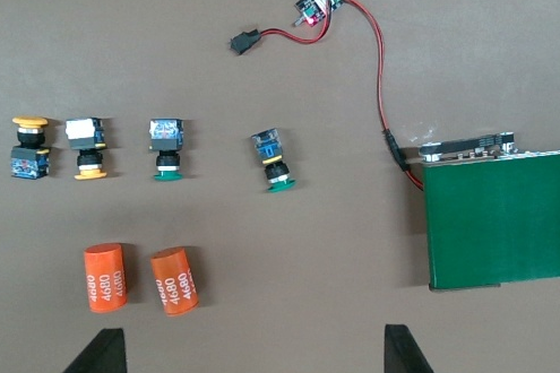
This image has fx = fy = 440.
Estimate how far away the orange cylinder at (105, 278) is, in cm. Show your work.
Physical size ≈ 8.7 cm
Opposite edges: (102, 245), (109, 311)
Size in the image = √((109 − 102)² + (311 − 245)²) = 66 px
Distance = focal length × physical size / size in the image = 440 × 8.7 / 66 = 58.0 cm
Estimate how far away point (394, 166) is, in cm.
57.5
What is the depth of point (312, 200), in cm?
58.4
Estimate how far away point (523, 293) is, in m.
0.593
